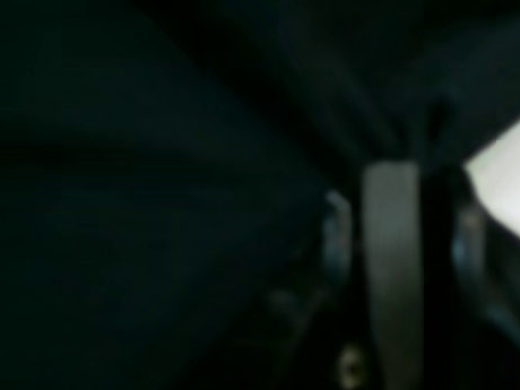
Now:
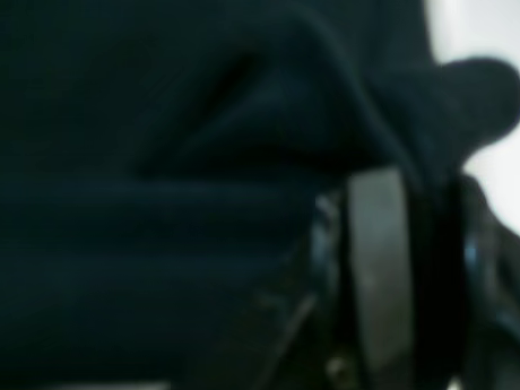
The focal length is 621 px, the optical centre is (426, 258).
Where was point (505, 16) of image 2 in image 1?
out of view
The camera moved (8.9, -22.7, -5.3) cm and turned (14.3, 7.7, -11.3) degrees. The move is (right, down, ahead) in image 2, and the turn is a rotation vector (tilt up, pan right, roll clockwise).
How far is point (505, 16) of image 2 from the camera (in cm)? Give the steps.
In image 1: out of view, so can't triangulate
Estimated depth ~ 29.4 cm
